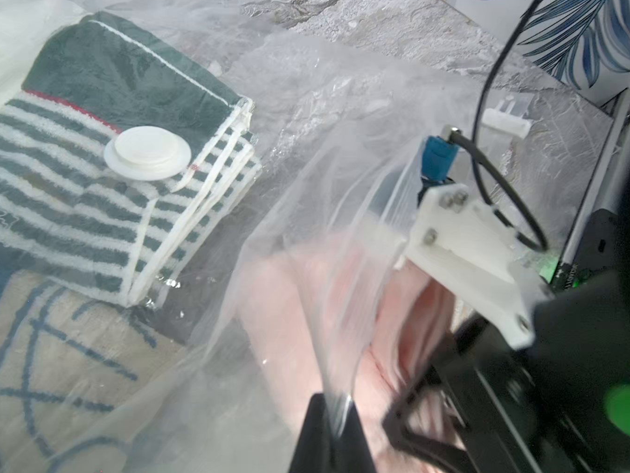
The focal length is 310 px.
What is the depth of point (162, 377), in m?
0.229
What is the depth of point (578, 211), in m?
0.345
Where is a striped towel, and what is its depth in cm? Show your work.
Location: (87, 189)
Opposite edges: (13, 96), (198, 248)
Span in pixels = √((198 - 13)² + (248 - 96)²) = 239 px
Actual span ≈ 19.6 cm
Depth = focal length × actual span / span in pixels = 310 × 19.6 / 239 = 25.4 cm
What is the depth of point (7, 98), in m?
0.265
